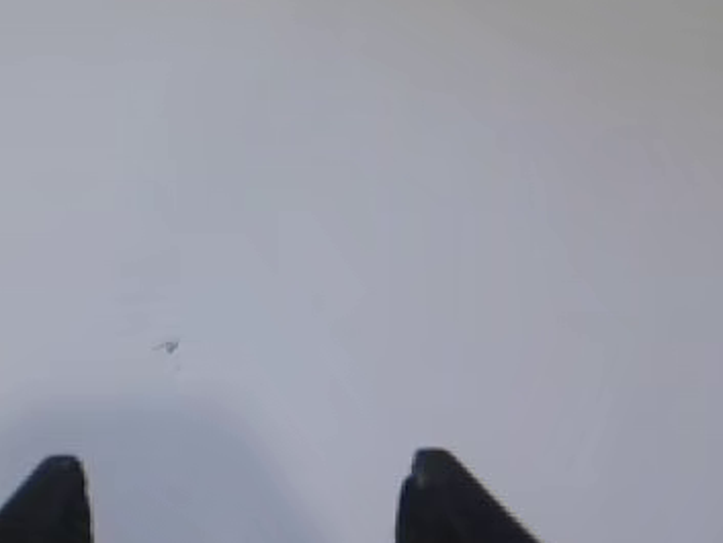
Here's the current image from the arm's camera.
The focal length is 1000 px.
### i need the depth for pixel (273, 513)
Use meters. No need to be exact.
0.34

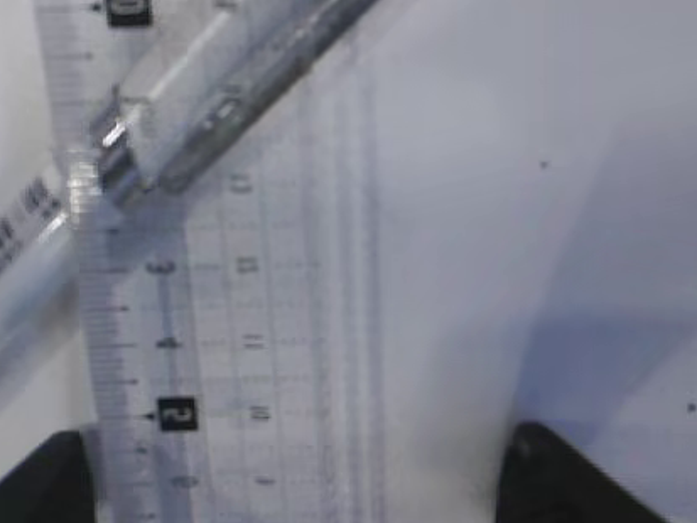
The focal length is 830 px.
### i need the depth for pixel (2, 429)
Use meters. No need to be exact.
0.12

